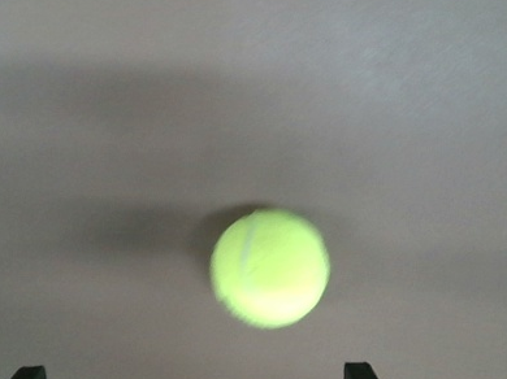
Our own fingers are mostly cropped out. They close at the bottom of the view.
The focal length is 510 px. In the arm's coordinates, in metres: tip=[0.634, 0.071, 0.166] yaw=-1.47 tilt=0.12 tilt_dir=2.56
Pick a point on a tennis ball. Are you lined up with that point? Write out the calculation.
Tennis ball: pixel (271, 262)
Spot straight below the gripper: (224, 252)
Gap right in the image: about 0.026 m
Gap up in the image: about -0.003 m
Image right, in the arm's axes = (cos(yaw), sin(yaw)) = (cos(-1.47), sin(-1.47)) = (0.101, -0.995)
Image up, in the arm's axes = (-sin(yaw), cos(yaw)) = (0.995, 0.101)
Move = gap right * image right + gap up * image up = 0.026 * (0.101, -0.995) + (-0.003) * (0.995, 0.101) = (0.000, -0.026) m
New position = tip + move = (0.634, 0.071) + (0.000, -0.026) = (0.634, 0.045) m
Length of the move = sqrt(0.000^2 + (-0.026)^2) = 0.026 m
Lined up (within 0.02 m)? 0.026 >= 0.02, so no
